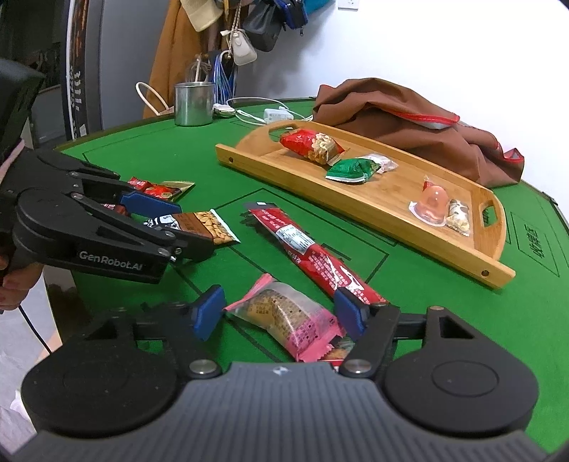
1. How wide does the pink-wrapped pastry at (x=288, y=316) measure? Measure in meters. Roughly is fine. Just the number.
0.03
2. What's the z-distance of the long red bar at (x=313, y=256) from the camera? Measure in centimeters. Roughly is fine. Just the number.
20
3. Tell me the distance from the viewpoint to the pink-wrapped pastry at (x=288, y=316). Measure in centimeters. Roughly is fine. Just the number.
14
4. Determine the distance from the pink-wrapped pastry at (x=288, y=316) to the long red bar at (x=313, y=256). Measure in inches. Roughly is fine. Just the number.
3
